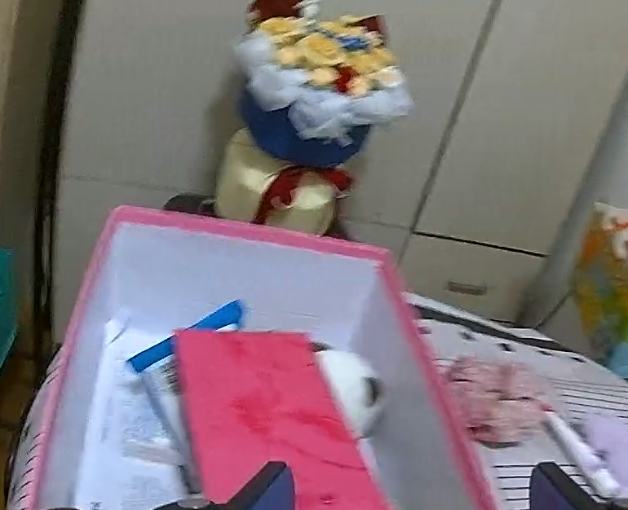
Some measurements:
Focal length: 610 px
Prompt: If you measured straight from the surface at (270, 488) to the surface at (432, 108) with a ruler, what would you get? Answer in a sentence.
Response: The surface at (270, 488) and the surface at (432, 108) sit about 108.1 cm from each other.

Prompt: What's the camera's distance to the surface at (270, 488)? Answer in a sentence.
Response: The surface at (270, 488) is at a depth of 12.6 cm.

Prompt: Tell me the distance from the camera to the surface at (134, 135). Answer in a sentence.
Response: The surface at (134, 135) sits 106.0 cm from the camera.

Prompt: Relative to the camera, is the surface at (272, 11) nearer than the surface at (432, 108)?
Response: yes

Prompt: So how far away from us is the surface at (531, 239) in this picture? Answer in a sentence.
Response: From where the picture was taken, the surface at (531, 239) is about 131.0 cm away.

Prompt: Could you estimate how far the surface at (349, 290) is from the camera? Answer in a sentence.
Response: Looking through the camera, the surface at (349, 290) is about 47.0 cm away.

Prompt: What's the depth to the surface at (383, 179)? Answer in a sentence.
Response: The surface at (383, 179) has a depth from the camera of 118.8 cm.

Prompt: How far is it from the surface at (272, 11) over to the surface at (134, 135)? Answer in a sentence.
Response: The Euclidean distance from the surface at (272, 11) to the surface at (134, 135) measures 36.0 cm.

